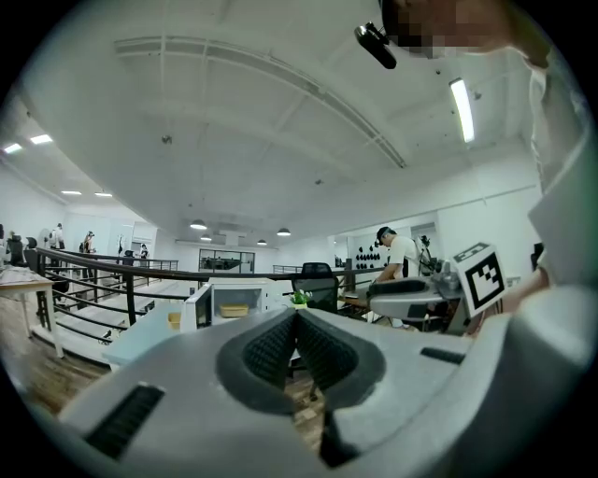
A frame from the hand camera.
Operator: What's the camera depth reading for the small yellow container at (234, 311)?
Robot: approx. 2.5 ft
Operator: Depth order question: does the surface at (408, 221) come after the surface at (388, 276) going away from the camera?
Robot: yes
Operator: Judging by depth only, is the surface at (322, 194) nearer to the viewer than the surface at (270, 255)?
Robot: yes
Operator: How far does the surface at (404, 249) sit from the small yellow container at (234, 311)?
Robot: approx. 4.9 ft
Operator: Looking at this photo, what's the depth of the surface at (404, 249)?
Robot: approx. 3.8 ft
